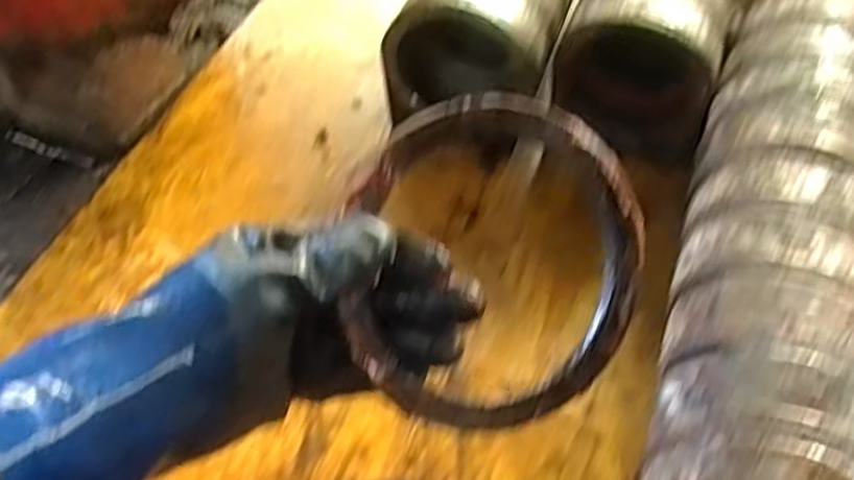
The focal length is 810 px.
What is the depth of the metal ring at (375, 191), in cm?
38.7
